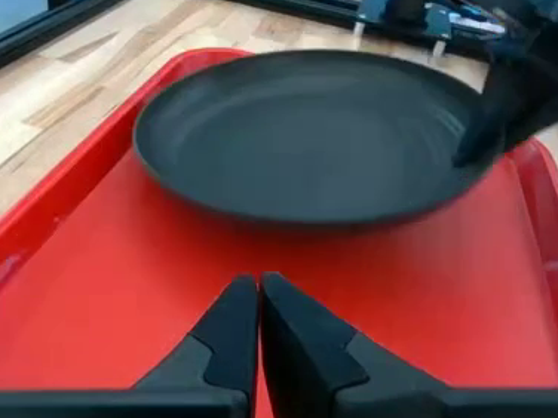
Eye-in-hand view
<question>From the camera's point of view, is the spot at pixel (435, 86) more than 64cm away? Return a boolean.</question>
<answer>false</answer>
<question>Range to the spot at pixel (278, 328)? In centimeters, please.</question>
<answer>8.5cm</answer>
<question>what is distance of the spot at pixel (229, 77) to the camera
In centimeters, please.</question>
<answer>40.5cm</answer>
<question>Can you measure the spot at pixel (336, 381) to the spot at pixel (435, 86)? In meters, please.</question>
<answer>0.367m</answer>
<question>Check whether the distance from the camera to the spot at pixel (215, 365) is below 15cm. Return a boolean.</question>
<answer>true</answer>
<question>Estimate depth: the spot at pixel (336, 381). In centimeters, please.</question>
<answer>6.2cm</answer>
